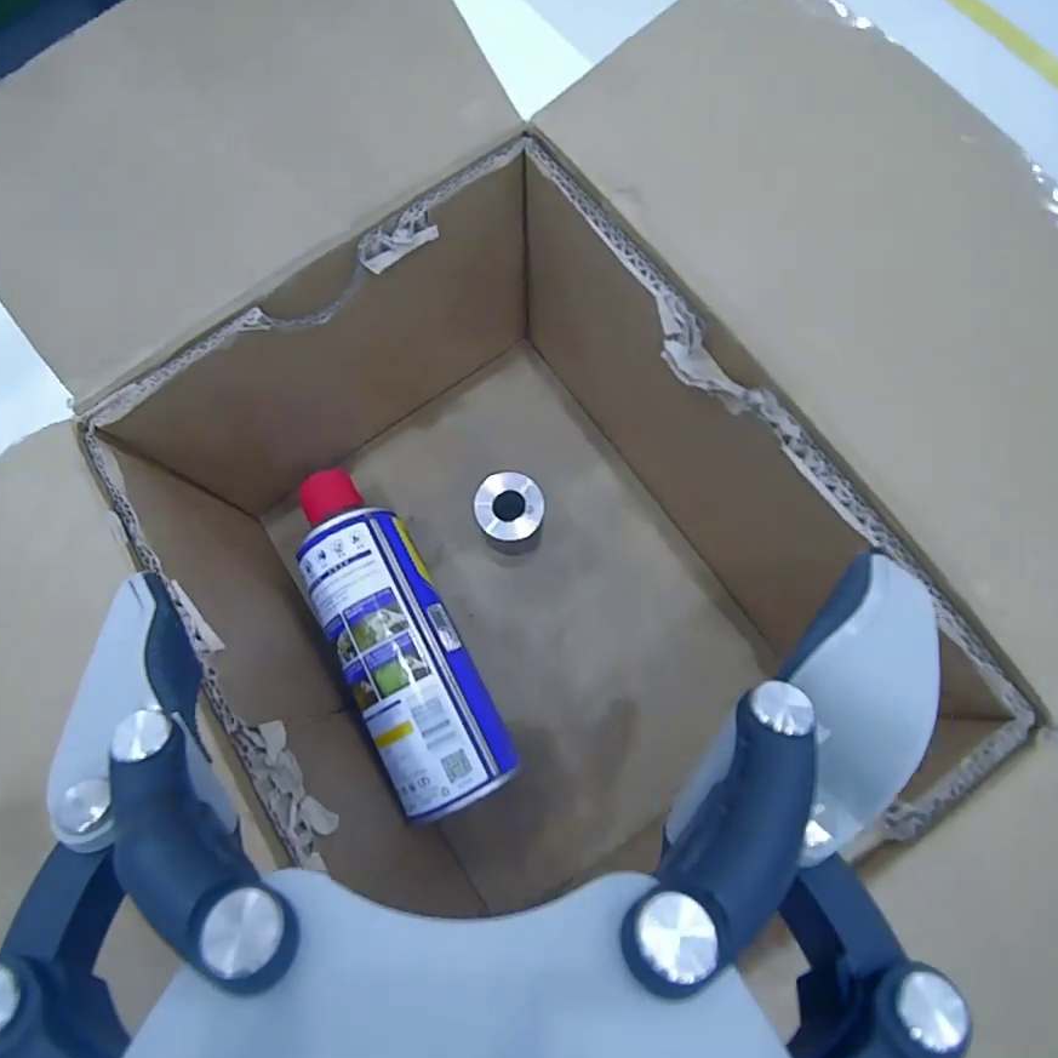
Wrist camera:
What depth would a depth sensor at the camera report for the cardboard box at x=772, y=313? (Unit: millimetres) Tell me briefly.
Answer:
It's about 208 millimetres away.
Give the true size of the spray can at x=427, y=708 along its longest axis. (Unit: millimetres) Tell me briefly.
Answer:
My estimate is 193 millimetres.
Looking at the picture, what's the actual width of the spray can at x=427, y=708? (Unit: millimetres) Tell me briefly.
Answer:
I'd put it at 59 millimetres.
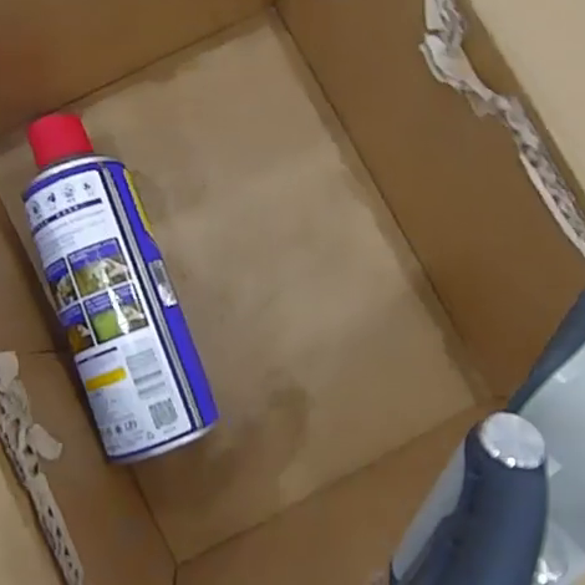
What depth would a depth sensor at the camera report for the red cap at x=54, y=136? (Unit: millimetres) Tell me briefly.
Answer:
It's about 332 millimetres away.
